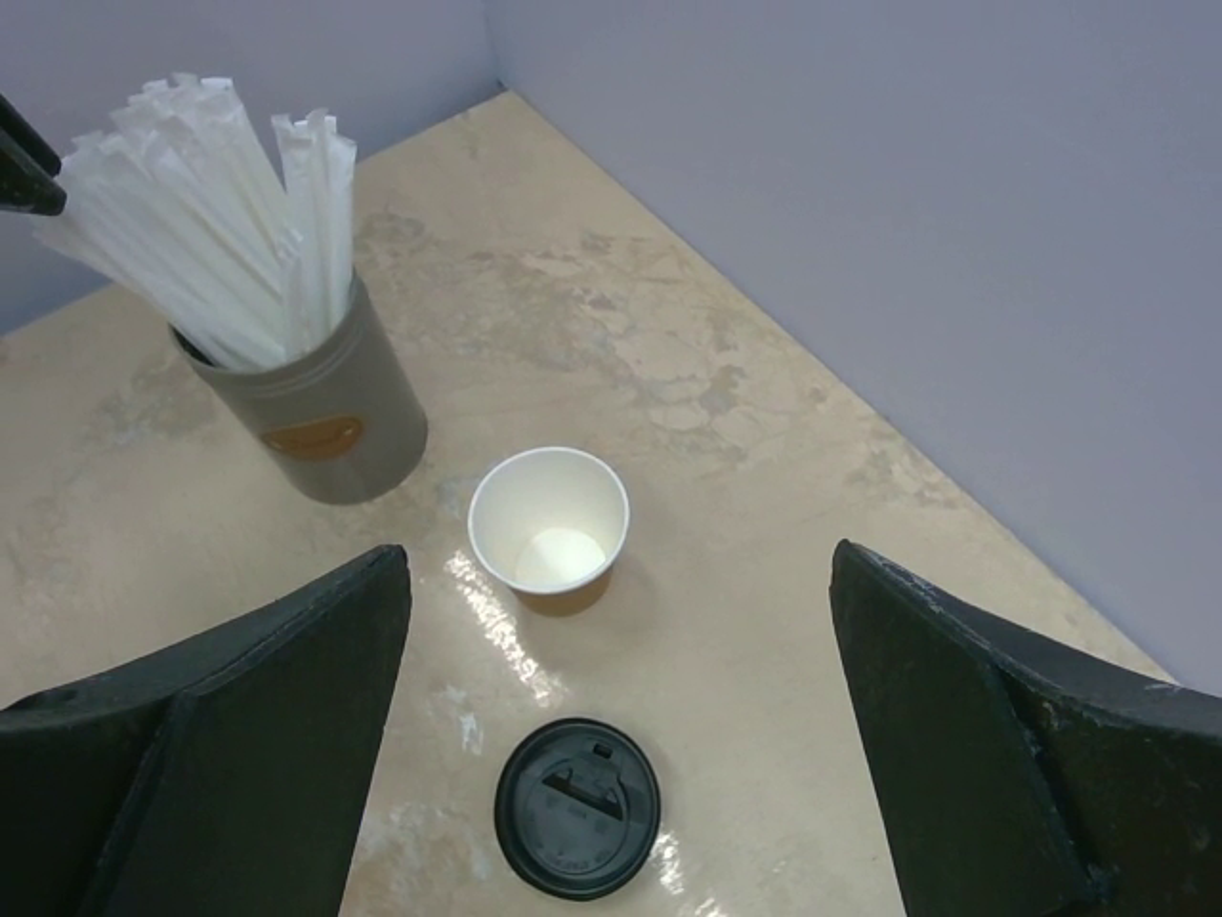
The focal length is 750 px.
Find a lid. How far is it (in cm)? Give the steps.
Position in the image: (579, 801)
Edges: (499, 783), (655, 835)
Size in pixels = sqrt((655 - 499)**2 + (835 - 783)**2) = 164 px
Physical size ~ 9.0 cm
Depth = focal length * physical size / size in pixels = 750 * 9.0 / 164 = 41.2 cm
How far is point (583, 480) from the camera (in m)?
0.445
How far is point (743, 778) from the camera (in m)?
0.433
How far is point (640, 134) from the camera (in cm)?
60.4
